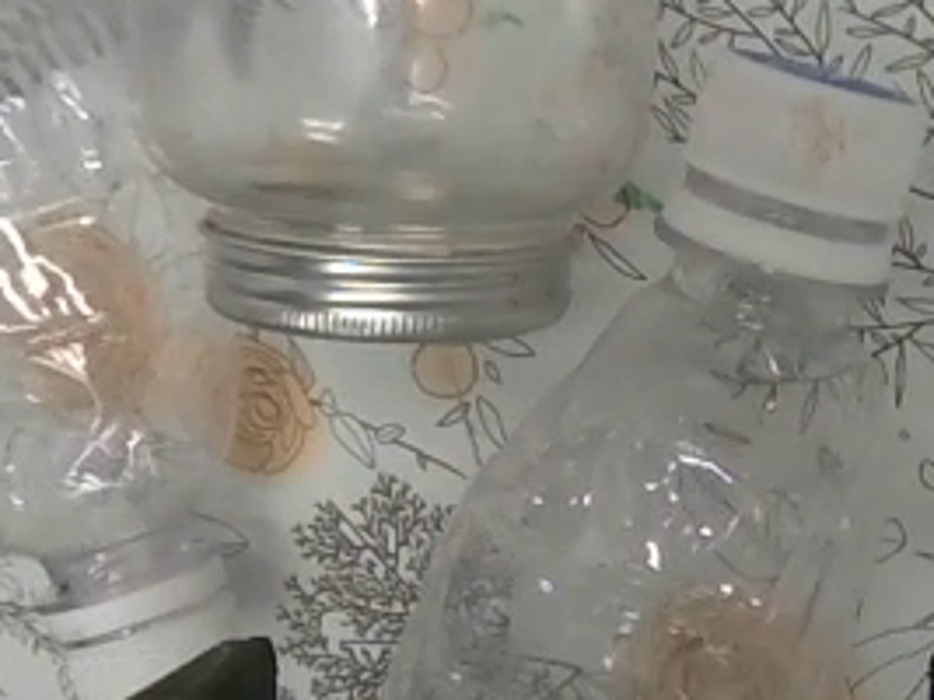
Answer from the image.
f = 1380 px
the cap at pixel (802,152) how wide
2.8 centimeters
